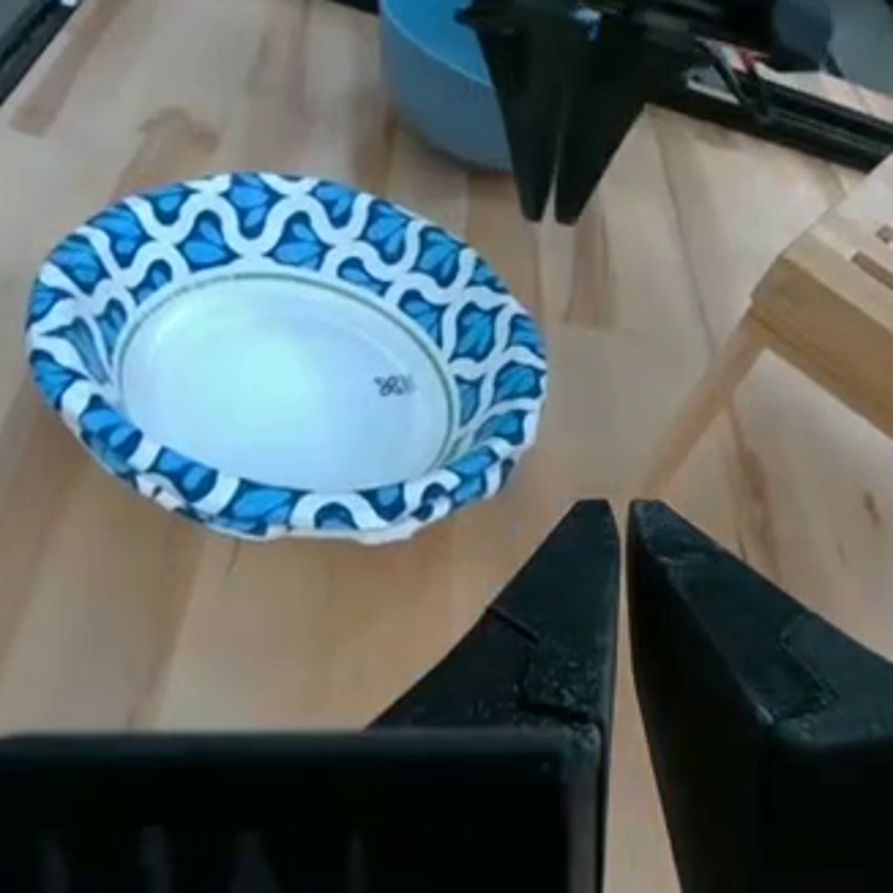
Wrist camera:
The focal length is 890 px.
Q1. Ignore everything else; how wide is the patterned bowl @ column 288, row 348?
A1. 17.4 cm

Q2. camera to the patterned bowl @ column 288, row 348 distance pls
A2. 36.8 cm

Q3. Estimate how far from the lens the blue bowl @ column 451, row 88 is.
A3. 46.5 cm

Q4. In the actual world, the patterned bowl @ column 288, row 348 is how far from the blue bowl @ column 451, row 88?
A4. 18.1 cm

